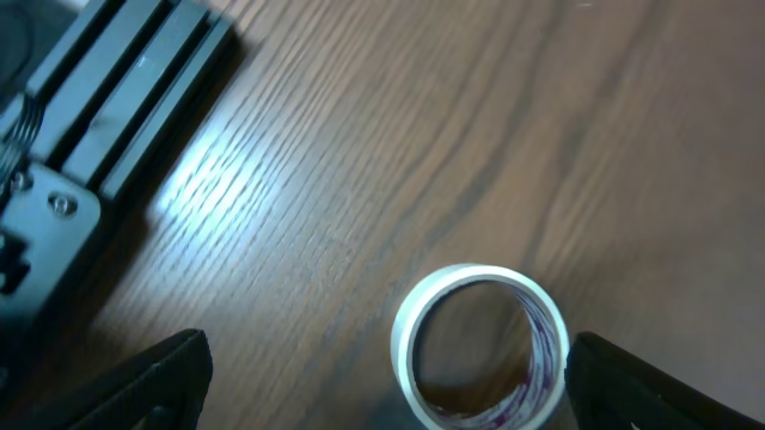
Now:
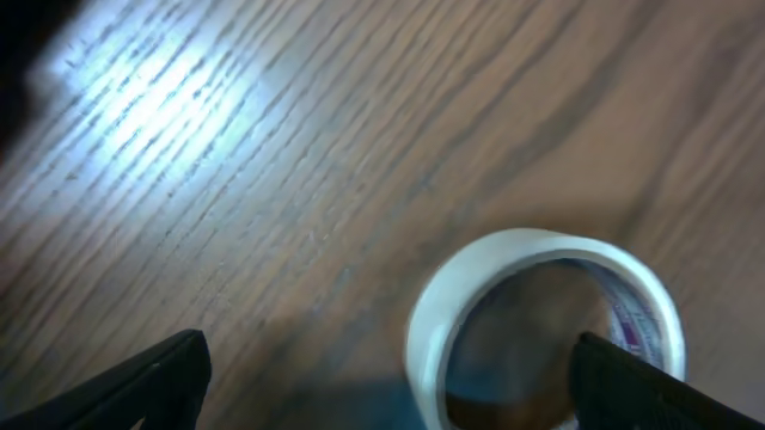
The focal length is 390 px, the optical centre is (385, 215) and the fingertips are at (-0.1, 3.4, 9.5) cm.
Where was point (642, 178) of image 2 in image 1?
[534, 223]
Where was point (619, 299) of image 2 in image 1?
[529, 308]
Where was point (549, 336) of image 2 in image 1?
[486, 336]
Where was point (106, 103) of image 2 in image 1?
[191, 220]
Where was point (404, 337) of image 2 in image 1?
[389, 347]
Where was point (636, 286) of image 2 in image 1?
[531, 298]
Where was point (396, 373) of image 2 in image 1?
[386, 372]
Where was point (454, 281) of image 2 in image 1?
[413, 302]
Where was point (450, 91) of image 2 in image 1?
[397, 184]
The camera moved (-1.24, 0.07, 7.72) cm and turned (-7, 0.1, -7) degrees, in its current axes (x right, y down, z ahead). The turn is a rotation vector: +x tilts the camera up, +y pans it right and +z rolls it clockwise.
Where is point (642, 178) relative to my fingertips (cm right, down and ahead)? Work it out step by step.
Match in image 1: (534, 223)
Lens distortion: small
Corrected for the turn = (534, 223) rotated by (7, -0.1, 7) degrees = (534, 193)
Shift in x = 534 - 642 = -108 px
Pixels from centre = 534 - 385 = 149 px
Depth = (focal length × move right - pixels from centre × move ahead) / shift = (390 × (-1.24) - 149 × 7.72) / (-108) = (-483.6 - 1150.28) / (-108) = -1633.88 / (-108) = 15.1 cm
Right of the camera ≈ 10.1 cm
Down from the camera ≈ -1.5 cm
Offset = (right, down, depth) - fingertips = (10.1, -1.5, 15.1) - (-0.1, 3.4, 9.5) = (10.2, -4.9, 5.6) cm
If I closed now, would that point be between the fingertips? no
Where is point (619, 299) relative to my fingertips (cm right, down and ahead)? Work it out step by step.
Match in image 1: (529, 308)
Lens distortion: small
Corrected for the turn = (529, 308) rotated by (7, -0.1, 7) degrees = (516, 275)
Shift in x = 516 - 619 = -103 px
Pixels from centre = 516 - 385 = 131 px
Depth = (focal length × move right - pixels from centre × move ahead) / shift = (390 × (-1.24) - 131 × 7.72) / (-103) = (-483.6 - 1011.32) / (-103) = -1494.92 / (-103) = 14.5 cm
Right of the camera = (x - centre x) × depth / focal length = (619 - 385) × 14.5 / 390 = 8.7 cm
Down from the camera = (y - centre y) × depth / focal length = (299 - 215) × 14.5 / 390 = 3.1 cm
Offset = (right, down, depth) - fingertips = (8.7, 3.1, 14.5) - (-0.1, 3.4, 9.5) = (8.8, -0.3, 5.0) cm
If I closed now, would that point be between the fingertips? no
